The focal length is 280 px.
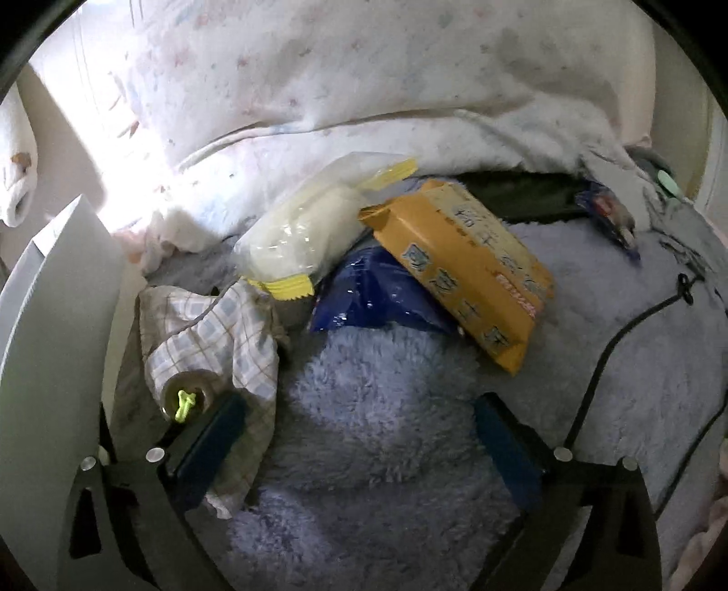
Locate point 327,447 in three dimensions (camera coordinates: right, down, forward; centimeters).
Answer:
(-1.2, 4.9, 9.6)

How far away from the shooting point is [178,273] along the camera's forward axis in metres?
0.176

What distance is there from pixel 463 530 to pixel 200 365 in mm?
107

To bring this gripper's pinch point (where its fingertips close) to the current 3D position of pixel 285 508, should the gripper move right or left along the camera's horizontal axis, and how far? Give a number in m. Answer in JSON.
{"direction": "left", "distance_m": 0.029}

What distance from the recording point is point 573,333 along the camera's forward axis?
108 mm

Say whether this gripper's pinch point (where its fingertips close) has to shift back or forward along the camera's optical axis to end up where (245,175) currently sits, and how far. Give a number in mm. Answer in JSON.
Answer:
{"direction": "forward", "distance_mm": 37}

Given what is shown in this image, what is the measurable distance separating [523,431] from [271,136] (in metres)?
0.222

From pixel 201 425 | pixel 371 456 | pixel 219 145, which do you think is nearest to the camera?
pixel 201 425

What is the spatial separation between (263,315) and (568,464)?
0.353 ft

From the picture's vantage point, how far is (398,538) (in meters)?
0.071

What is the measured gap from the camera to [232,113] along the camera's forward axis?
0.489 feet

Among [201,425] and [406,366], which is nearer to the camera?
[201,425]

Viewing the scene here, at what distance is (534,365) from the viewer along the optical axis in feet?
0.336

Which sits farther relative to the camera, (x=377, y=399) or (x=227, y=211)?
(x=227, y=211)

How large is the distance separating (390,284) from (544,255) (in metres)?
0.111

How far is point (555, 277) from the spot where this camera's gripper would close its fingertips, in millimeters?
124

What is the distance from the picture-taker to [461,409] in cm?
9.7

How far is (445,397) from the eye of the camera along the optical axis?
10.1 cm

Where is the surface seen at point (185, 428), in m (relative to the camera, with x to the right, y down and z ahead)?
(-0.054, 0.035, 0.069)

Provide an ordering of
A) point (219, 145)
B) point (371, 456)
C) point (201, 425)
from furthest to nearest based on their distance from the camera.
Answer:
point (219, 145) → point (371, 456) → point (201, 425)

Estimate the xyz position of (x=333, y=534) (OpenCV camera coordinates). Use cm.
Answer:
(-1.0, 7.5, 7.5)

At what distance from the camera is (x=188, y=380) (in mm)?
81

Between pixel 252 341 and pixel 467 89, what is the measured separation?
23.6 cm

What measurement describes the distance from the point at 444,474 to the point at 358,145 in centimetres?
19.8

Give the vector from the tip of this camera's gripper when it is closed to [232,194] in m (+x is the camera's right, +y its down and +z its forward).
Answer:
(-0.091, -0.122, 0.039)

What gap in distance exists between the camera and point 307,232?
10.6 centimetres
